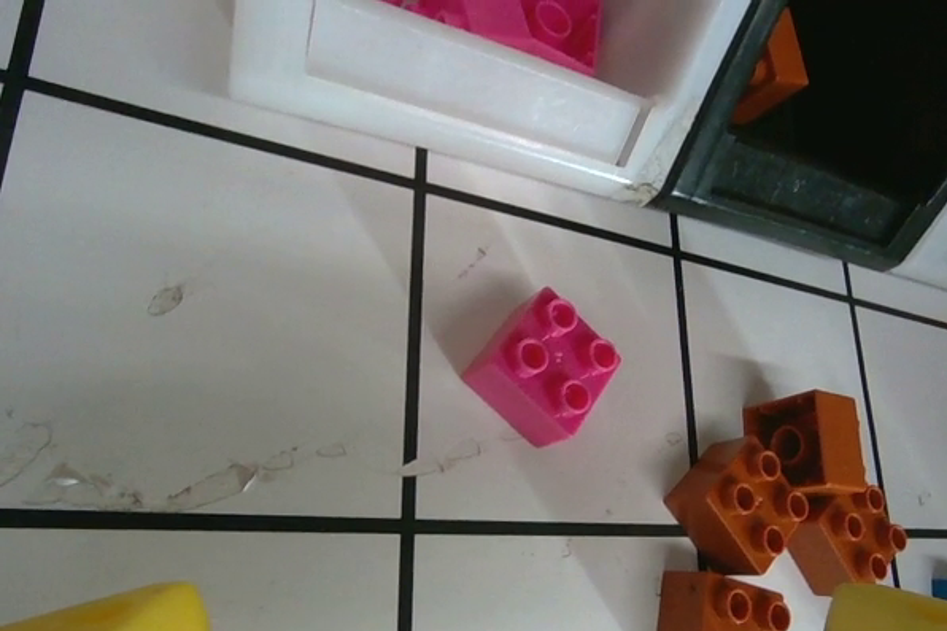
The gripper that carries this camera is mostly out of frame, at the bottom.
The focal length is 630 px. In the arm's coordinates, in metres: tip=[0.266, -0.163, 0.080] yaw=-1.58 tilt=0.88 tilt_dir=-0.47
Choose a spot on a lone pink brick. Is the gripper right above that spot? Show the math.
Lone pink brick: at (544, 366)
Where the gripper would land: (373, 599)
Gap right in the image ≈ 0.033 m
Gap up in the image ≈ 0.058 m
Image right, in the arm's axes = (cos(yaw), sin(yaw)) = (cos(-1.58), sin(-1.58)) = (-0.009, -1.000)
Image up, in the arm's axes = (-sin(yaw), cos(yaw)) = (1.000, -0.009)
Move = gap right × image right + gap up × image up = 0.033 × (-0.009, -1.000) + 0.058 × (1.000, -0.009) = (0.058, -0.034) m
Target = tip + move = (0.266, -0.163) + (0.058, -0.034) = (0.324, -0.197) m
Length of the move = √(0.058² + (-0.034)²) = 0.067 m
Lined up (within 0.02 m)? 0.067 ≥ 0.02, so no
